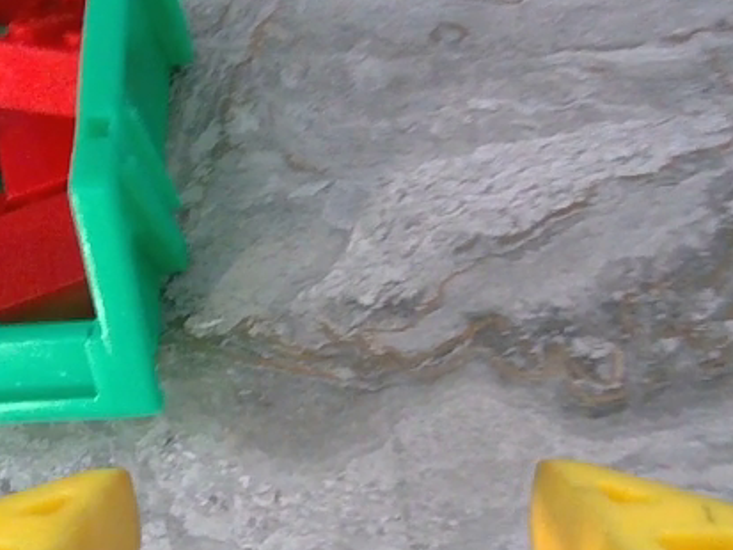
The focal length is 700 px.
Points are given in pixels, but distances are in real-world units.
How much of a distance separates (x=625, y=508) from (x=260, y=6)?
253 mm

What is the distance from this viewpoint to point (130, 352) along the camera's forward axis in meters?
0.174

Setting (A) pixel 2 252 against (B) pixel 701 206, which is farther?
(B) pixel 701 206

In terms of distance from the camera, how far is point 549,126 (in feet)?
0.815

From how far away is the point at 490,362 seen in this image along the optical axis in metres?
0.215

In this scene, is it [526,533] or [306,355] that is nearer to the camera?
[526,533]

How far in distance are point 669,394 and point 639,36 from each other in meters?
0.138

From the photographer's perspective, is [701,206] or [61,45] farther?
[701,206]

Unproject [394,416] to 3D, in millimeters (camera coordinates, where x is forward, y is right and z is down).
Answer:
(210, 8, 42)

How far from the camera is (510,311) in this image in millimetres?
221

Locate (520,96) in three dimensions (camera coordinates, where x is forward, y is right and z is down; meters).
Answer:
(0.254, 0.056, -0.066)

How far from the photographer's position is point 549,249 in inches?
9.02

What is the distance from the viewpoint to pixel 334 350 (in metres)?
0.218

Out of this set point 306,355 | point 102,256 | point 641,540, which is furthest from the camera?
point 306,355

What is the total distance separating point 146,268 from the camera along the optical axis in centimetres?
20.0

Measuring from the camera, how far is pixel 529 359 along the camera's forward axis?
215 millimetres

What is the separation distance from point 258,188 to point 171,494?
4.12 inches

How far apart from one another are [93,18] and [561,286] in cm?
15.9

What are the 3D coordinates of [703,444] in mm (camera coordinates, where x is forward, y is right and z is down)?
(203, 95, 48)

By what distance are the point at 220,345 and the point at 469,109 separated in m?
0.123

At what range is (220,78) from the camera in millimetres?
264

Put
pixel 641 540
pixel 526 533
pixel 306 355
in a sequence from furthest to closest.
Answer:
pixel 306 355 > pixel 526 533 > pixel 641 540

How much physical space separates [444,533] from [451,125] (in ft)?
0.450
